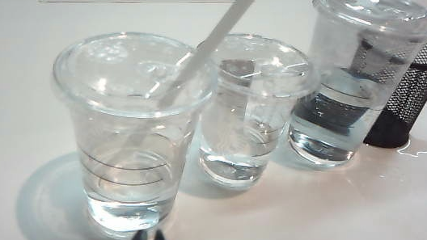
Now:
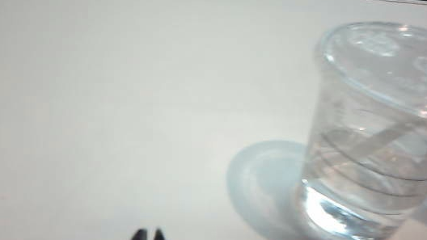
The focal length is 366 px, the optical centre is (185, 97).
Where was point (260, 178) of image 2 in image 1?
[52, 195]
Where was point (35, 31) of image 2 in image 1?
out of view
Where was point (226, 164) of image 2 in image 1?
[17, 189]
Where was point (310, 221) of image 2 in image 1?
[97, 224]
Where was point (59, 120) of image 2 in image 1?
out of view
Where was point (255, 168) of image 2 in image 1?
[48, 185]
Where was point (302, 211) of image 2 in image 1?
[90, 217]
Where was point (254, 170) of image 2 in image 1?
[47, 188]
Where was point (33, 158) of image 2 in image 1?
out of view
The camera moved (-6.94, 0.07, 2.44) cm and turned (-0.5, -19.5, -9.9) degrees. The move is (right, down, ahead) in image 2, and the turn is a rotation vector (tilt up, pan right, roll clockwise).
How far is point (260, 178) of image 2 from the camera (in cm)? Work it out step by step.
Same point in image 1: (52, 195)
Lens distortion: small
Corrected for the turn = (52, 195) rotated by (0.5, 19.5, 9.9) degrees = (168, 173)
Shift in x = 168 - 260 = -92 px
Pixels from centre = 168 - 185 = -17 px
Depth = (focal length × move right - pixels from centre × move ahead) / shift = (366 × (-6.94) - (-17) × 2.44) / (-92) = (-2540.04 - (-41.48)) / (-92) = -2498.56 / (-92) = 27.2 cm
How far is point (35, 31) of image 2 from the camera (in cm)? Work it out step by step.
Same point in image 1: out of view, so can't triangulate
Depth ≈ 44.0 cm
